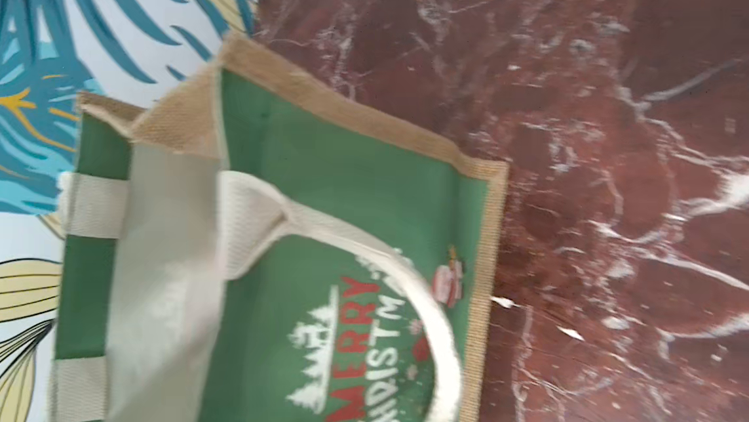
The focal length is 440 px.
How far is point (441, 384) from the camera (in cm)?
24.4
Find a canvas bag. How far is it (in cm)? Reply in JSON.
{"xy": [263, 212], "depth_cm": 17.6}
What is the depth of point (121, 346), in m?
0.317
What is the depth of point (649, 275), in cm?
27.0
